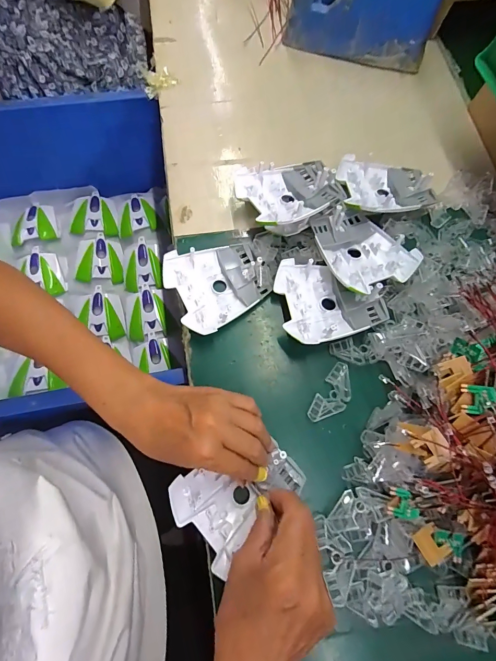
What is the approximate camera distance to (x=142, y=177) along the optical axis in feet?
2.224

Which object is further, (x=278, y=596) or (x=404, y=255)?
(x=404, y=255)

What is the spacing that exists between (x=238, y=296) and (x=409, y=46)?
1.420ft

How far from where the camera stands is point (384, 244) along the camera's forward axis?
0.390 m

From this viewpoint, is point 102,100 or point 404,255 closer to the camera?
point 404,255

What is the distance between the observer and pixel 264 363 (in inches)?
14.56

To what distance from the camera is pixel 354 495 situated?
33.1cm

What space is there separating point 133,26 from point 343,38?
0.482 meters

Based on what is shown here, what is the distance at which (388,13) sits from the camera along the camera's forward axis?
43.0 cm

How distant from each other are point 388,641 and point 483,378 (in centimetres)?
23.7

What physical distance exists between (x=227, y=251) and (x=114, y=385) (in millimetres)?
196

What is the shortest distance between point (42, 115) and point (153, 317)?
0.382m

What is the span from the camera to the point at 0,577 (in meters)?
0.270

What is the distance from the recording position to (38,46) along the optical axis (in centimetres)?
51.3

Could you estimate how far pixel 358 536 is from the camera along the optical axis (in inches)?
12.93

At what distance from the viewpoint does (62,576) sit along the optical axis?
1.054 feet

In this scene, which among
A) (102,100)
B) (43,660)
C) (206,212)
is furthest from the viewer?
(102,100)

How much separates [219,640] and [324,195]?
0.419 metres

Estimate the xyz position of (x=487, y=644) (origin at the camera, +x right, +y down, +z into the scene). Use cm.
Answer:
(19.9, 26.1, 30.7)

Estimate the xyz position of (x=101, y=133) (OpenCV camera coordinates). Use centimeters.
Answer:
(-26.4, -35.5, 57.4)

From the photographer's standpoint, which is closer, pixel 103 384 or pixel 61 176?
pixel 103 384

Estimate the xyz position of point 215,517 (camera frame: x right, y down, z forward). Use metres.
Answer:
(-0.030, 0.169, 0.317)

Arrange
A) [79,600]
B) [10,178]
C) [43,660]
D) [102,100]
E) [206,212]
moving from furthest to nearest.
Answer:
[10,178]
[102,100]
[206,212]
[79,600]
[43,660]
